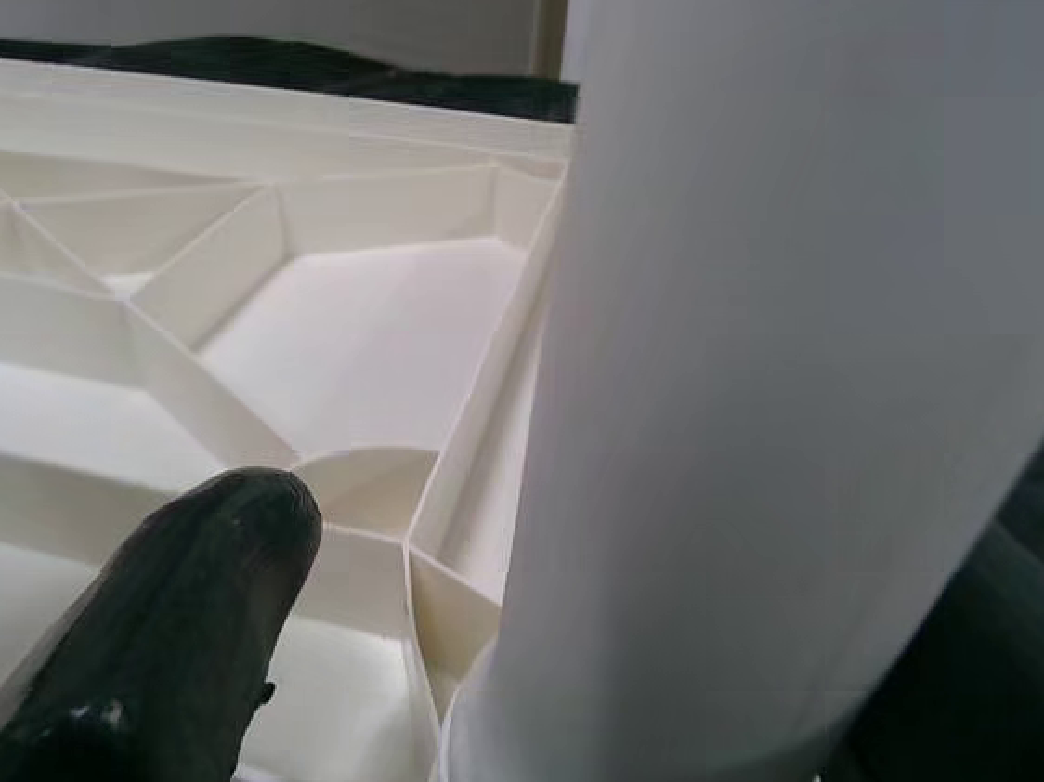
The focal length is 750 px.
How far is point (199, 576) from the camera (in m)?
0.068
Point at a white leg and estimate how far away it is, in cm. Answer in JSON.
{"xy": [764, 404], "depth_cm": 4.9}
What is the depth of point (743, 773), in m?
0.064
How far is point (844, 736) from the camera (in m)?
0.068
